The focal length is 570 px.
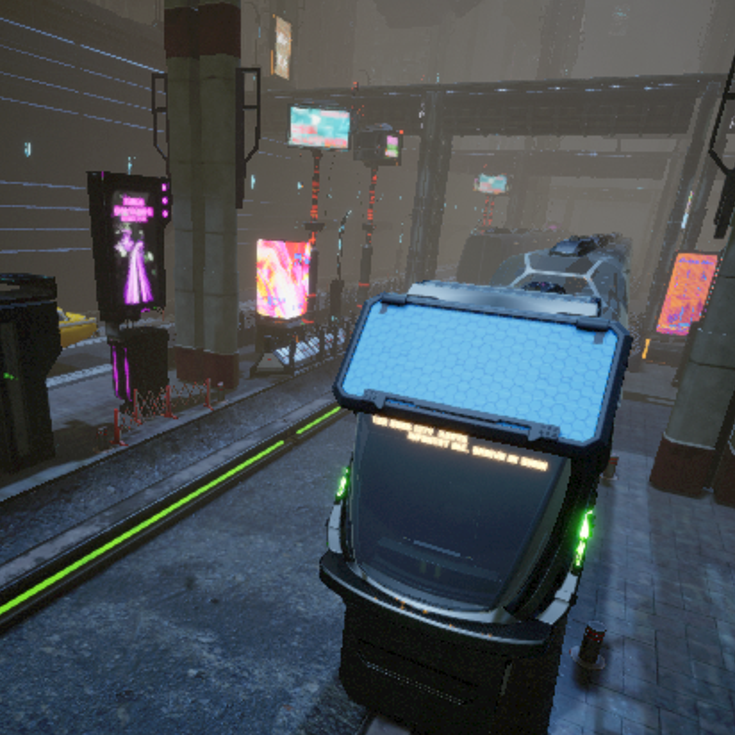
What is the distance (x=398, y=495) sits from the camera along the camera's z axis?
7.51 metres

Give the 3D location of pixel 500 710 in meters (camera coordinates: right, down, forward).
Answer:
(1.83, 4.78, 7.54)

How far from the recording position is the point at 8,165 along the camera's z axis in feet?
80.5

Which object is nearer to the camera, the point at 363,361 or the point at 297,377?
the point at 363,361

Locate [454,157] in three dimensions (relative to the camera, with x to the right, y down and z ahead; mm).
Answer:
(8523, -21076, 63739)

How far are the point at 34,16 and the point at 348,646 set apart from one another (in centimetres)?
2980

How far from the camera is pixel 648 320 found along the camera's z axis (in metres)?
32.6

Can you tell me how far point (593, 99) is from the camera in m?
31.4

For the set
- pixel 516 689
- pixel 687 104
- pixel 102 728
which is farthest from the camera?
pixel 687 104

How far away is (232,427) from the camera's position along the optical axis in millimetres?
16543

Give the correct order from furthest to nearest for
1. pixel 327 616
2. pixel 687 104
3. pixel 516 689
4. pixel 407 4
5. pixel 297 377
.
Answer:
pixel 407 4 → pixel 687 104 → pixel 297 377 → pixel 327 616 → pixel 516 689

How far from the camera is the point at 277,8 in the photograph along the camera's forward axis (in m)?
47.5

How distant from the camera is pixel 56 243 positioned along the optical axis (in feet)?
88.3

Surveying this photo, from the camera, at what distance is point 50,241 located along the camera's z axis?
1048 inches

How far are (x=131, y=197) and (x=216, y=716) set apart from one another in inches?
469

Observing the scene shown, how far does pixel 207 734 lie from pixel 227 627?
2.13 meters

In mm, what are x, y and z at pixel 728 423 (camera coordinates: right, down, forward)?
(7832, 1353, 13268)

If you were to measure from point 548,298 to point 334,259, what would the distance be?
5047 centimetres

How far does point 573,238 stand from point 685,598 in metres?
7.46

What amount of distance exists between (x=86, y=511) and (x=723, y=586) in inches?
479

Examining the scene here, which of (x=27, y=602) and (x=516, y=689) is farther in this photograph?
(x=27, y=602)

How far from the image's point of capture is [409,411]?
5612 mm
